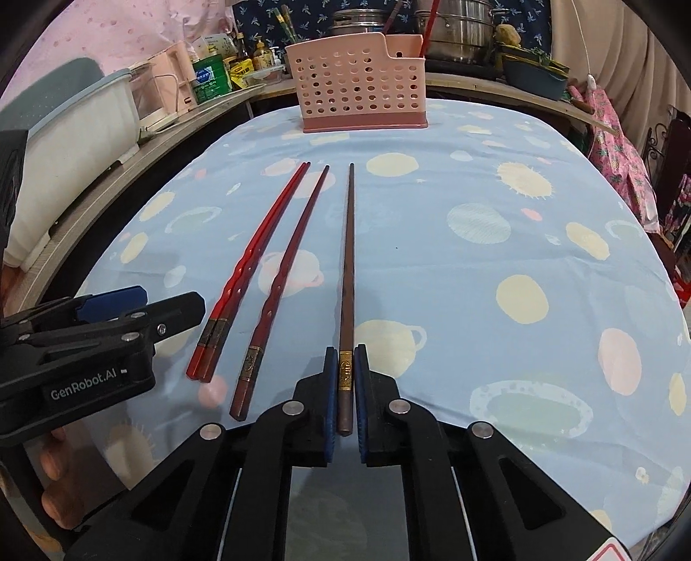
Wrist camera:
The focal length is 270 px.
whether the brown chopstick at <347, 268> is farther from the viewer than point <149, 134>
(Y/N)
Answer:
N
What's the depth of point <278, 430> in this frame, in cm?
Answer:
~6.6cm
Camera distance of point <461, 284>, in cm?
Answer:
~14.6cm
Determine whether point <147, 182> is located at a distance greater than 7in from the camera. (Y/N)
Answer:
Y
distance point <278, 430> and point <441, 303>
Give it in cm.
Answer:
~10.8cm
